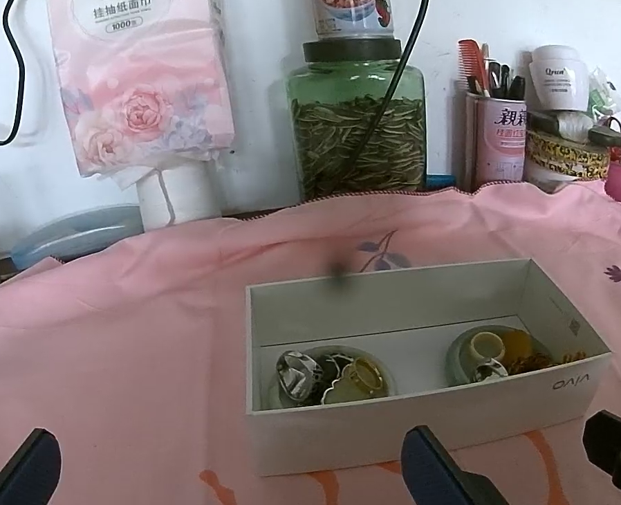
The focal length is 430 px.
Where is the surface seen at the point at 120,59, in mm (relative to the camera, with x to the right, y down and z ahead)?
(-133, -150, 273)

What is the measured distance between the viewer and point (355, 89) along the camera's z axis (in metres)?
0.327

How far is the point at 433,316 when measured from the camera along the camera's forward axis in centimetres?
26.1

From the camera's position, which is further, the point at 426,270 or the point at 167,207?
the point at 167,207

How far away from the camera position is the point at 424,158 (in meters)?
0.376

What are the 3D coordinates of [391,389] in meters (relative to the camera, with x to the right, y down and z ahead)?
(0.045, 0.072, 0.217)

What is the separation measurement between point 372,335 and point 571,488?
15.2 cm

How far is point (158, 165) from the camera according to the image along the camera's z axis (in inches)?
12.24

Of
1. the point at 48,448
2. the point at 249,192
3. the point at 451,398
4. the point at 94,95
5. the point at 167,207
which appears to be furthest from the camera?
the point at 249,192

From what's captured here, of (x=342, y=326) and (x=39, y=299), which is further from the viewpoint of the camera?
(x=39, y=299)

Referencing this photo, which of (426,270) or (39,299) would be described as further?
(39,299)

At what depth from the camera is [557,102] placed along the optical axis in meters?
0.379

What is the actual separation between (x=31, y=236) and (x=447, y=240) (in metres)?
0.417

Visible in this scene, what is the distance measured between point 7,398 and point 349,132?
1.061 ft

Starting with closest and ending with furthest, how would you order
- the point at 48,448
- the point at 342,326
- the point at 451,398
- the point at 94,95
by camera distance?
1. the point at 48,448
2. the point at 451,398
3. the point at 342,326
4. the point at 94,95

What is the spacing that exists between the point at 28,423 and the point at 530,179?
499 millimetres

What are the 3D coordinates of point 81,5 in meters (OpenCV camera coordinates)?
(-0.160, -0.198, 0.251)

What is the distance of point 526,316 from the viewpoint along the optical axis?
0.845 feet

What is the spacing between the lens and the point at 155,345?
260 mm

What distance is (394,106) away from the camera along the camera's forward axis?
332mm

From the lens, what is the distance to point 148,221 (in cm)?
35.2

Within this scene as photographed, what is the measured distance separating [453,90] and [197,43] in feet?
0.908

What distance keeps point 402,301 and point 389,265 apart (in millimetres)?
81
